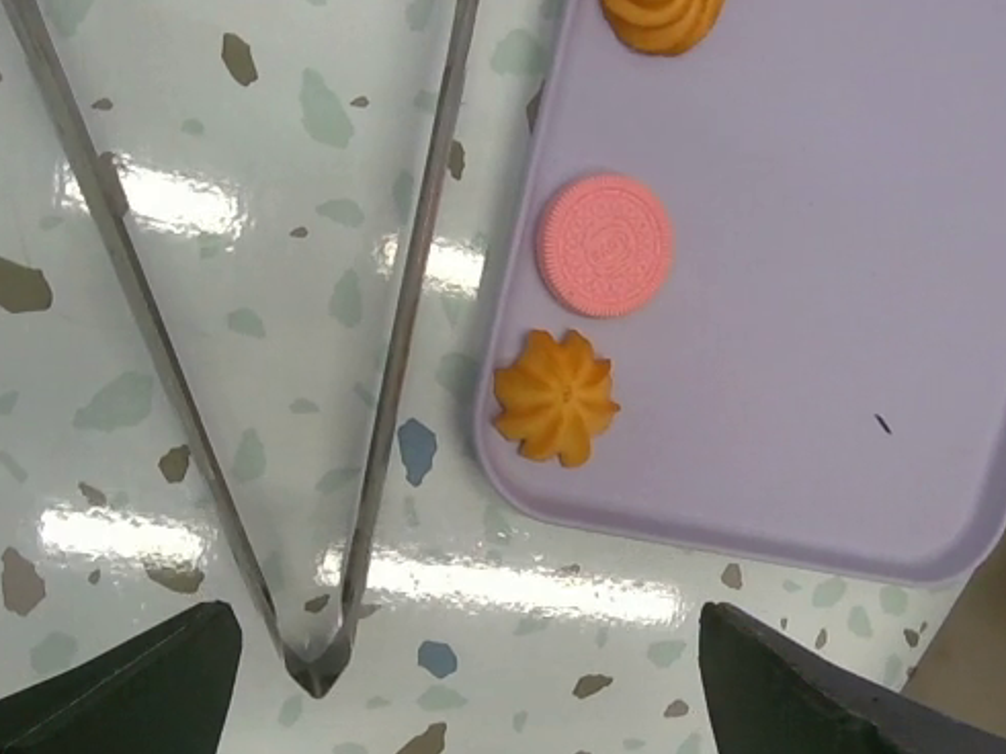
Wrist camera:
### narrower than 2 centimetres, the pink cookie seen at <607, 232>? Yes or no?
no

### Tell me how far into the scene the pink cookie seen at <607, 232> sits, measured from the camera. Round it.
Its depth is about 25 centimetres.

